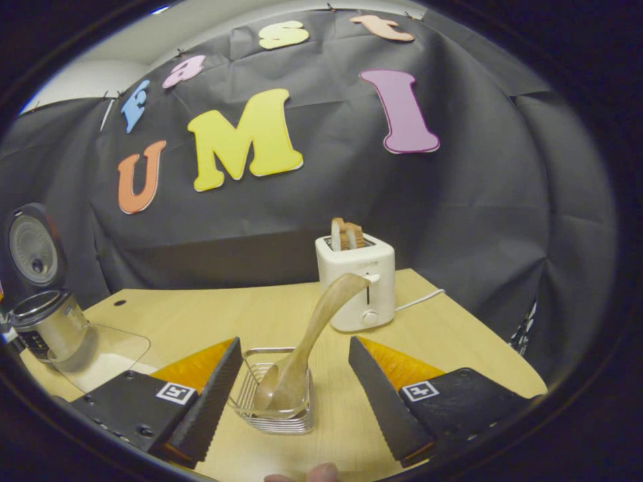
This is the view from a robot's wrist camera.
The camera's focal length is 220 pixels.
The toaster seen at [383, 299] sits 0.37 m from the camera.
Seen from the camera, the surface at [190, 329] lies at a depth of 0.40 m.
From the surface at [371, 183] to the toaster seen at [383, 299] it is 0.34 m.
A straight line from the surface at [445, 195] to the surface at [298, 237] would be 0.44 m long.
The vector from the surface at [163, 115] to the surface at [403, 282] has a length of 1.12 m.
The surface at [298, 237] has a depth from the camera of 0.60 m.
